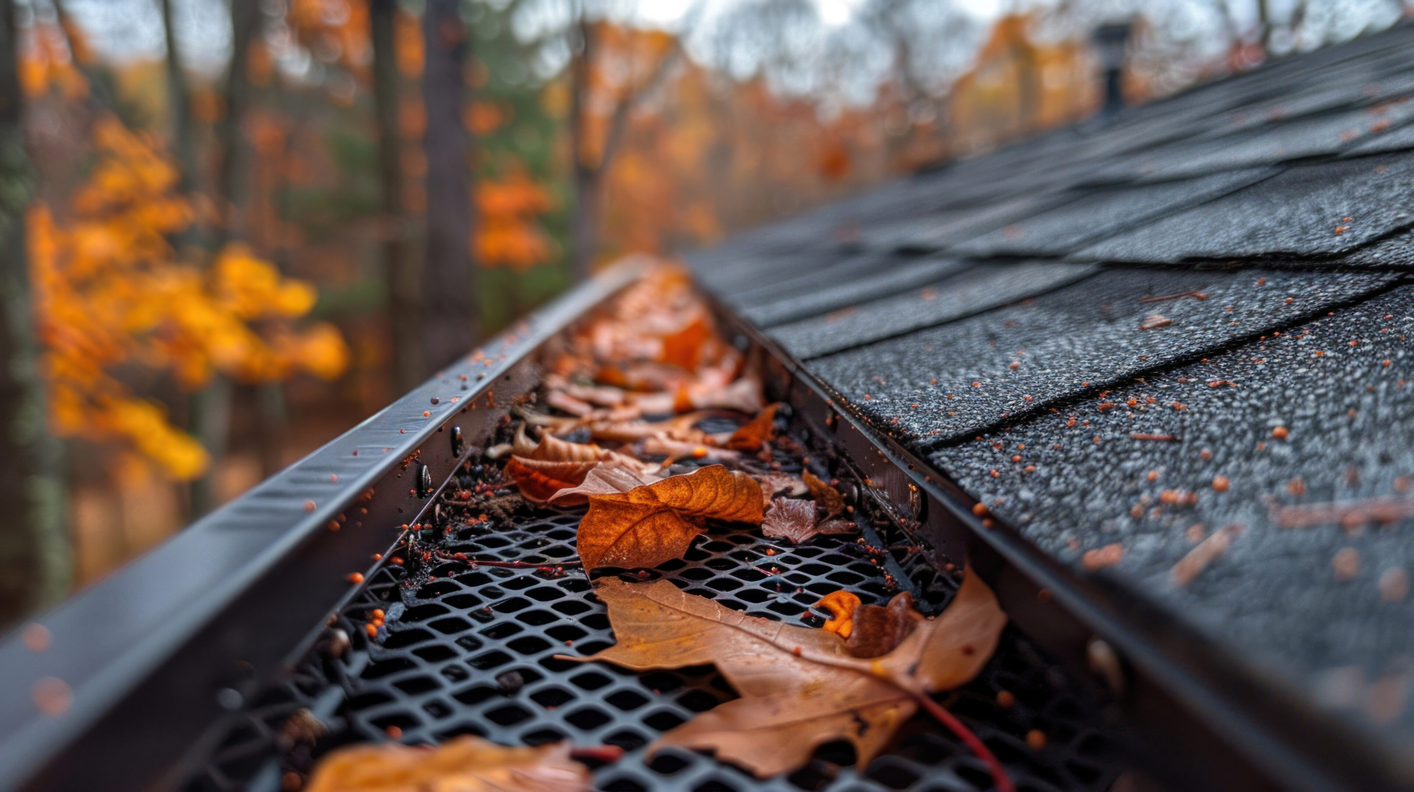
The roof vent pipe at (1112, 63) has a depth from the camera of 2.92 m.
